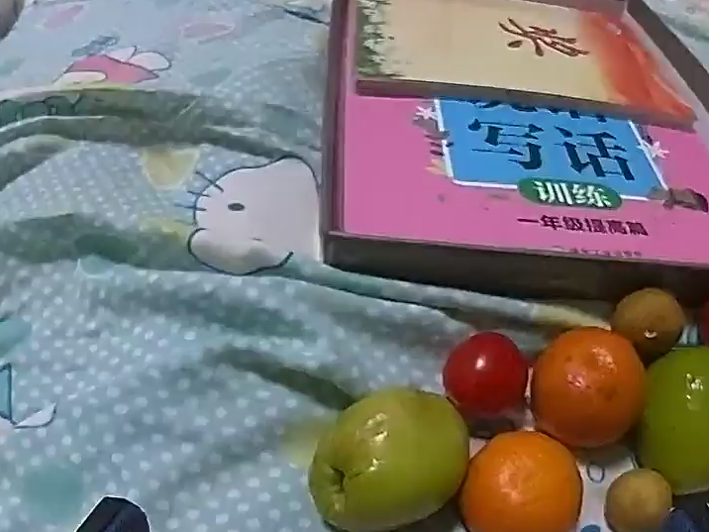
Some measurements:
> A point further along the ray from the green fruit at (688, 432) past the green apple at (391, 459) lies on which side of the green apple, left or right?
left
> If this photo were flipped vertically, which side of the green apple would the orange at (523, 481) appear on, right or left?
right
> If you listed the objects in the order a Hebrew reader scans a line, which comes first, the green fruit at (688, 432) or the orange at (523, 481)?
the green fruit
